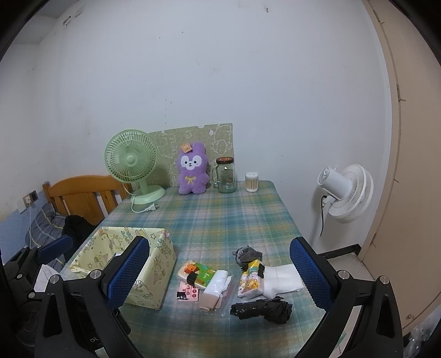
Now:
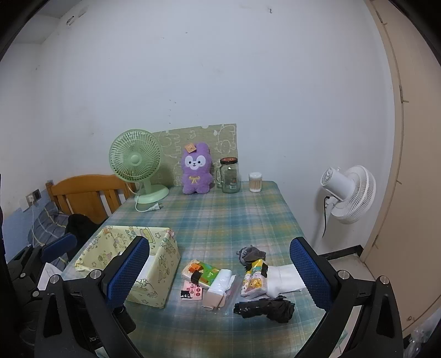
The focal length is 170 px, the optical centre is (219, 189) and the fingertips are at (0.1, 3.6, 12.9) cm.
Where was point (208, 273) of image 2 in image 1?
[204, 274]
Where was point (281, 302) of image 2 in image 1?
[278, 303]
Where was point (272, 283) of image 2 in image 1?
[269, 284]
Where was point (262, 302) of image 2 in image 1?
[259, 303]
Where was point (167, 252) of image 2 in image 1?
[163, 253]
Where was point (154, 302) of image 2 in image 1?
[150, 303]
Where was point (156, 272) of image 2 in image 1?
[151, 273]
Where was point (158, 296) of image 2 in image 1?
[154, 297]
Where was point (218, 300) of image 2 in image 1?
[214, 301]
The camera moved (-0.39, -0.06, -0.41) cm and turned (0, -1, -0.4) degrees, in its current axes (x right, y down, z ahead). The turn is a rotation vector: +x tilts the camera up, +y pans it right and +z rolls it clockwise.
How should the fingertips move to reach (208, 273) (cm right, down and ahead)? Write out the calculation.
In image 1: (204, 274)
Lens distortion: small
Corrected for the turn = (204, 274) rotated by (0, 1, 0.4) degrees = (206, 274)
Disparity in x = 206 - 208 = -2 px, too small to triangulate
Estimated depth ~ 31.9 cm
Right of the camera ~ -2.2 cm
Down from the camera ~ 17.1 cm
From the fingertips = (right, down, depth) - fingertips = (-2.2, 17.1, 31.9) - (0.1, 3.6, 12.9) = (-2.3, 13.5, 19.0) cm
Between the fingers? no
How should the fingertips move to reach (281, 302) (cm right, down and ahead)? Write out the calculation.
In image 1: (278, 303)
Lens distortion: too large to triangulate
Estimated depth ~ 23.1 cm
Right of the camera ~ 10.7 cm
Down from the camera ~ 19.4 cm
From the fingertips = (right, down, depth) - fingertips = (10.7, 19.4, 23.1) - (0.1, 3.6, 12.9) = (10.6, 15.8, 10.2) cm
Between the fingers? no
